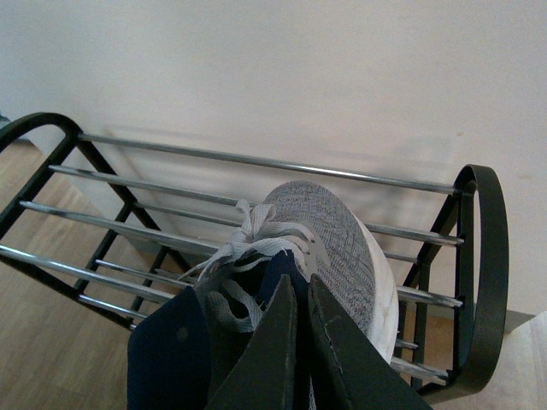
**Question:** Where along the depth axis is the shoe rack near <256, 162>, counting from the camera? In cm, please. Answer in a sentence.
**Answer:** The shoe rack near <256, 162> sits 39 centimeters from the camera.

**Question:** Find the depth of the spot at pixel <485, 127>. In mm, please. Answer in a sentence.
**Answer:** The distance between the lens and the spot at pixel <485, 127> is 323 millimeters.

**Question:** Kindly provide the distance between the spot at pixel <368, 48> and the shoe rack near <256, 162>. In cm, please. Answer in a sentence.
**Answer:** The distance of the spot at pixel <368, 48> from the shoe rack near <256, 162> is about 16 centimeters.

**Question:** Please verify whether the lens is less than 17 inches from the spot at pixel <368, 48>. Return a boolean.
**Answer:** true

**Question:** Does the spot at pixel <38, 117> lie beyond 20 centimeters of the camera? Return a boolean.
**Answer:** true

